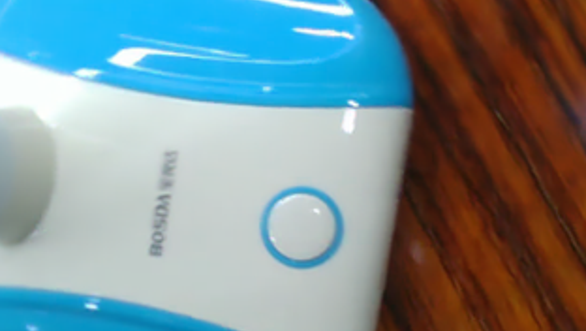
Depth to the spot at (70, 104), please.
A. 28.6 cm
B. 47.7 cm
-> A
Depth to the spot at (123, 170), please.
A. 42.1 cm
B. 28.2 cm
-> B
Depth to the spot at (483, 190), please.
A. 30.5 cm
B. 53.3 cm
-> A
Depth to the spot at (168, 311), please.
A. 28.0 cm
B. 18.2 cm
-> A
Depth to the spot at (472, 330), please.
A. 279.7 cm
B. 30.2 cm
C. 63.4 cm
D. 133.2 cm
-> B
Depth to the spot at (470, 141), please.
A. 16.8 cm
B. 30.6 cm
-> B
